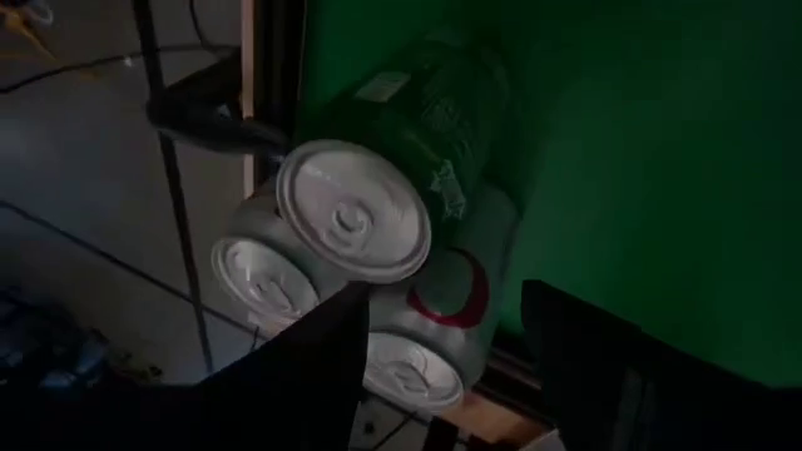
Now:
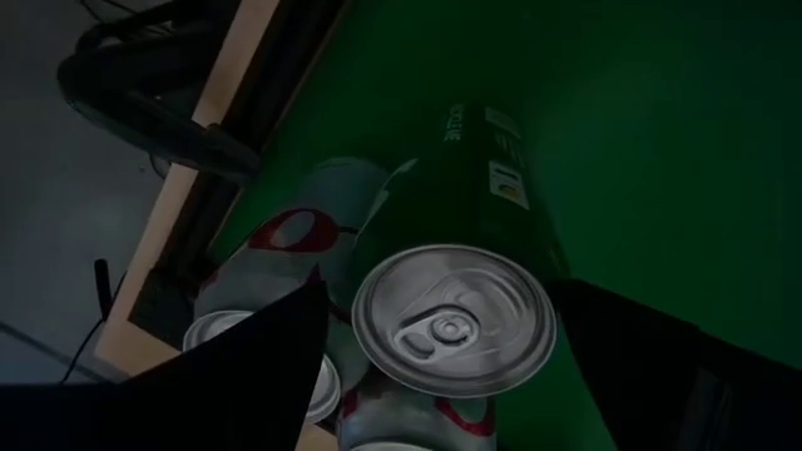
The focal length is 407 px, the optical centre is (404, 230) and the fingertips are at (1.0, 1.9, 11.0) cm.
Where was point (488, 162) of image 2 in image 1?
[380, 72]
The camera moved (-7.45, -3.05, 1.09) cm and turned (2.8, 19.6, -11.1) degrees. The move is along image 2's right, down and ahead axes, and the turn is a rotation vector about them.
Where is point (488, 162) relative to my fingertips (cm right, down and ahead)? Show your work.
Same point in image 1: (380, 72)
Lens distortion: small
Without the rotation = (380, 72) rotated by (-2.8, -19.6, 11.1) degrees = (266, 69)
Disparity in x = 266 - 488 = -222 px
Pixels from centre = 266 - 404 = -138 px
Depth = (focal length × move right - pixels from centre × move ahead) / disparity = (407 × (-7.45) - (-138) × 1.09) / (-222) = (-3032.15 - (-150.42)) / (-222) = -2881.73 / (-222) = 13.0 cm
Right of the camera = (x - centre x) × depth / focal length = (488 - 404) × 13.0 / 407 = 2.7 cm
Down from the camera = (y - centre y) × depth / focal length = (162 - 230) × 13.0 / 407 = -2.2 cm
Offset = (right, down, depth) - fingertips = (2.7, -2.2, 13.0) - (1.0, 1.9, 11.0) = (1.7, -4.1, 2.0) cm
Between the fingers? no
